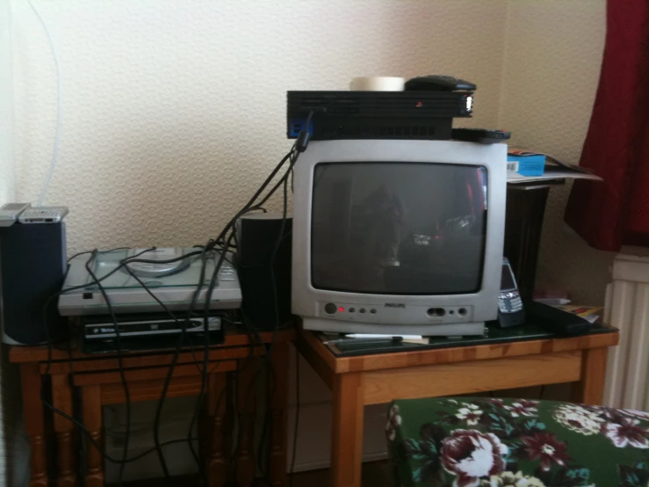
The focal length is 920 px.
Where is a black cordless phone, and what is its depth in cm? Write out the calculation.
Position in the image: (509, 299)
Edge pixels: (506, 258), (512, 325)
Size in the image = sqrt((512 - 506)^2 + (325 - 258)^2) = 67 px
Actual size ≈ 12.4 cm
Distance = focal length * actual size / size in the image = 920 * 12.4 / 67 = 170.3 cm
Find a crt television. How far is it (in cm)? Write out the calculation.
Position in the image: (399, 236)
Edge pixels: (293, 252), (504, 219)
Size in the image = sqrt((504 - 293)^2 + (252 - 219)^2) = 214 px
Actual size ≈ 36.7 cm
Distance = focal length * actual size / size in the image = 920 * 36.7 / 214 = 157.8 cm
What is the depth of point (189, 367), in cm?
164.7
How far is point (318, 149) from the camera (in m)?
1.565
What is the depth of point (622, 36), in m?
1.701
